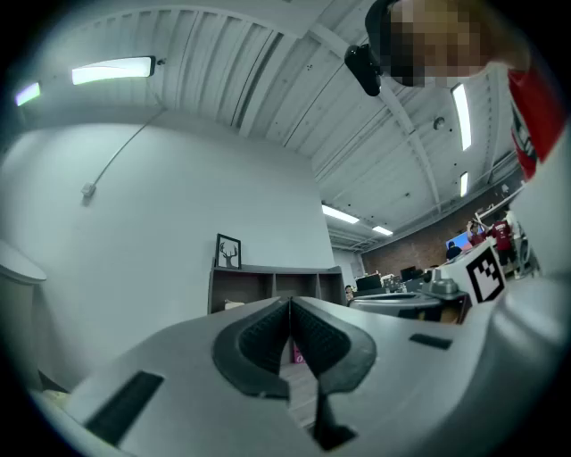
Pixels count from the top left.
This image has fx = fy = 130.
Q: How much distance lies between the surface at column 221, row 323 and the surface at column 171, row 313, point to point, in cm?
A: 74.2
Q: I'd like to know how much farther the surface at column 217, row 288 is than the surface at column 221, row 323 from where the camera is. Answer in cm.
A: 56.0
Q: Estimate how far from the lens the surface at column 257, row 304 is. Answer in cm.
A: 9.1
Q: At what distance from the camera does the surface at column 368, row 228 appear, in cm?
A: 376.5
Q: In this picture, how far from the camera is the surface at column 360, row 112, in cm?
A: 120.3
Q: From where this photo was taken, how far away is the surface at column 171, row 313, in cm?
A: 46.1
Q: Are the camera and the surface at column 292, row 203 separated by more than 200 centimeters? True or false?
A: false
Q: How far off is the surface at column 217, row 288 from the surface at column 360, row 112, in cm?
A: 219.7
